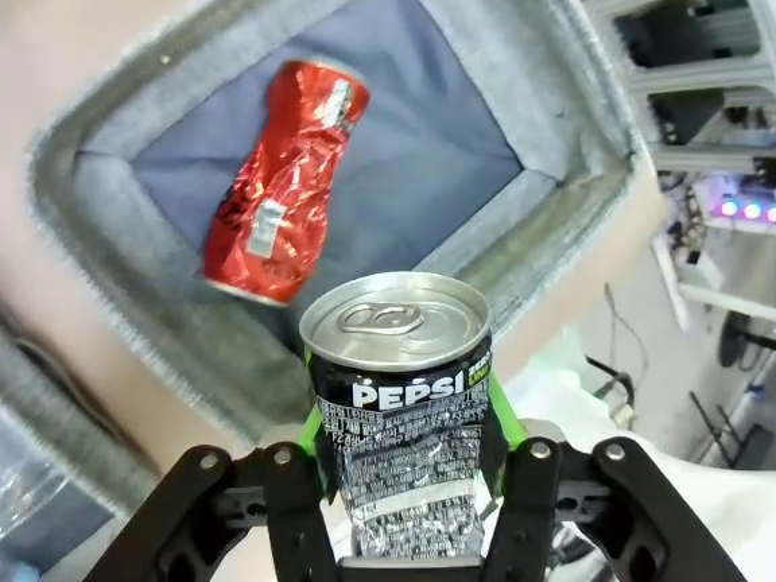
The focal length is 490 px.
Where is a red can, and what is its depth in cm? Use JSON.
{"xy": [280, 181], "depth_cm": 23.4}
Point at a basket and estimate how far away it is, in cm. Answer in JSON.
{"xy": [512, 30], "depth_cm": 29.2}
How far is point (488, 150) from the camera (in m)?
0.32
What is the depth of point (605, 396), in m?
0.55
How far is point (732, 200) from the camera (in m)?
1.66
